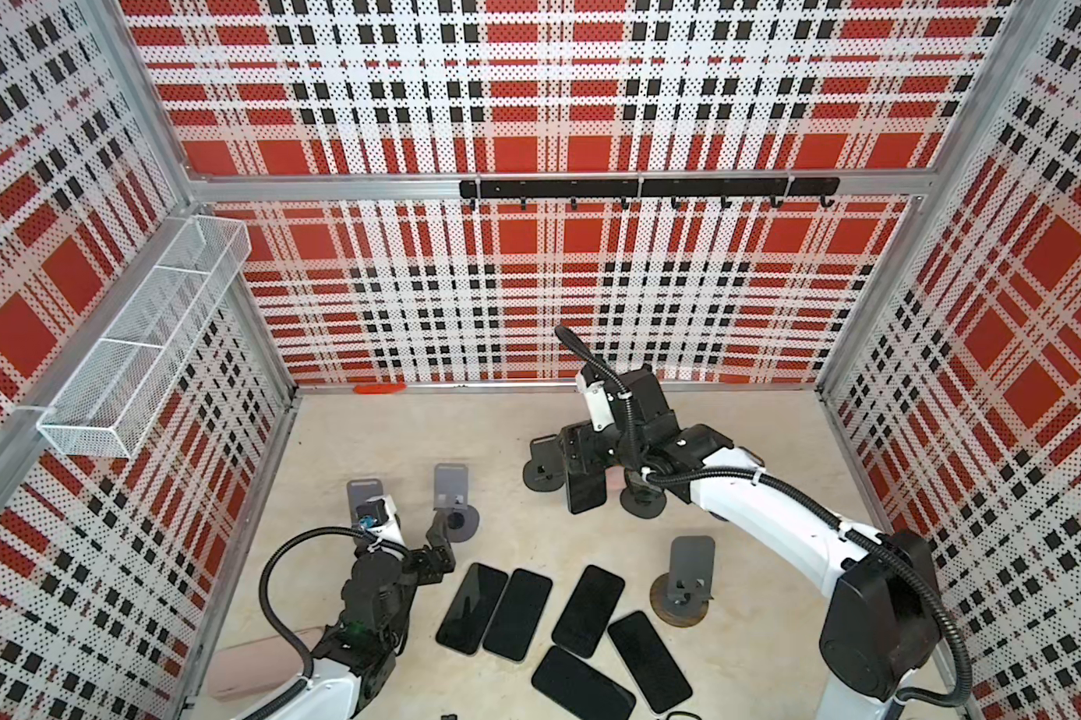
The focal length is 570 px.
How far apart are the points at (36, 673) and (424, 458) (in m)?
0.64
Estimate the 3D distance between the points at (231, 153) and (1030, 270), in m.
1.17
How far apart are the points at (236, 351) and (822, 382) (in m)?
1.21
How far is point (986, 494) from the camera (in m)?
0.84
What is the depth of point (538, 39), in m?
0.77
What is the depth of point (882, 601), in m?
0.46
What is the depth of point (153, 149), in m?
0.84
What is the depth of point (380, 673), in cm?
64.7
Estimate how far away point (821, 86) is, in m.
0.82
